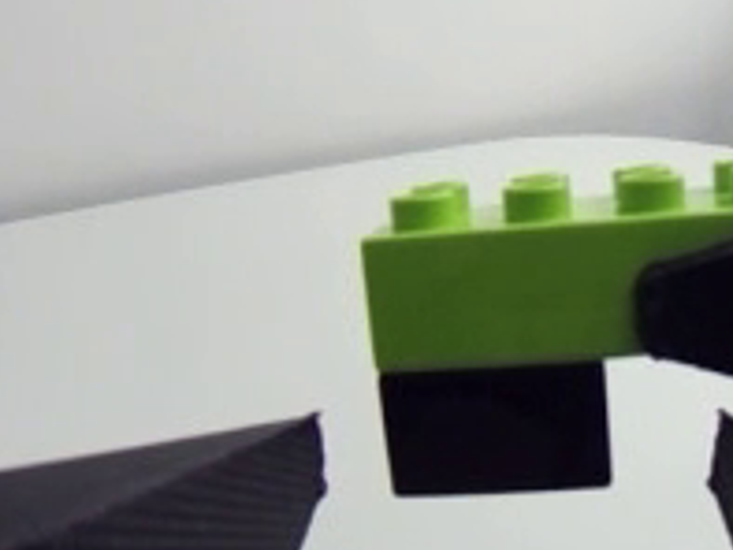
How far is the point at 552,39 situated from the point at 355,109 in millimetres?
216

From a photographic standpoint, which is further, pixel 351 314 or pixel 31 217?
pixel 31 217

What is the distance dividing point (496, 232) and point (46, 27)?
21.43 inches

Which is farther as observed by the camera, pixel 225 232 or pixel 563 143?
pixel 563 143

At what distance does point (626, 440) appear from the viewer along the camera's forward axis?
18.46 inches

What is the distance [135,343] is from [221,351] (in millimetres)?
54

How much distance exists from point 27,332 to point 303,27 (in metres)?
0.327

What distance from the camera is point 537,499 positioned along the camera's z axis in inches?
16.84

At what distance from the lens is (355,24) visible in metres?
0.682

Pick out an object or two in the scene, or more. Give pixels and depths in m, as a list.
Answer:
- lime brick (571, 243): 0.106 m
- black brick (489, 429): 0.116 m

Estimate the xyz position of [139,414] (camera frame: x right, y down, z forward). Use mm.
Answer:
(-128, 78, 458)

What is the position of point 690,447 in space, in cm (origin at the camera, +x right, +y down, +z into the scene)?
(18.7, 10.4, 46.4)

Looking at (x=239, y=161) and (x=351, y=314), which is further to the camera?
(x=239, y=161)

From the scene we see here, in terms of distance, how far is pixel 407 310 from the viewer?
11.4cm

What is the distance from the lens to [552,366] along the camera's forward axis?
0.113 metres

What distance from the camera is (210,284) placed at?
565mm

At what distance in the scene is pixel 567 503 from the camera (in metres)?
0.427

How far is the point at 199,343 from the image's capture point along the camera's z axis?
1.689ft
